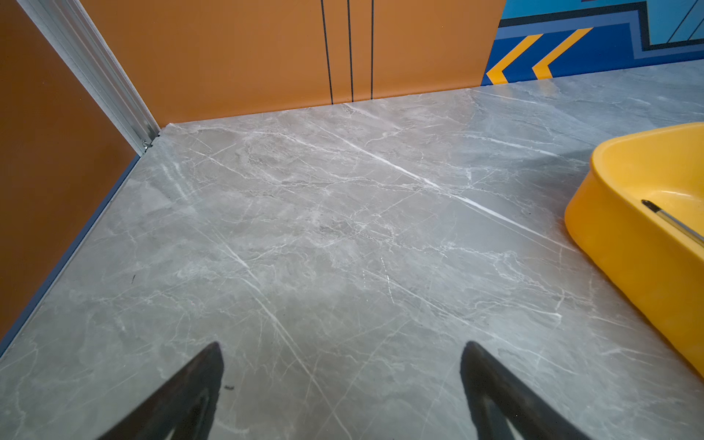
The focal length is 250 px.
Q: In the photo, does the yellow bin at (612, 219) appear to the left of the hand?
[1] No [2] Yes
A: 1
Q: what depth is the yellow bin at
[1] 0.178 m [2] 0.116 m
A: 1
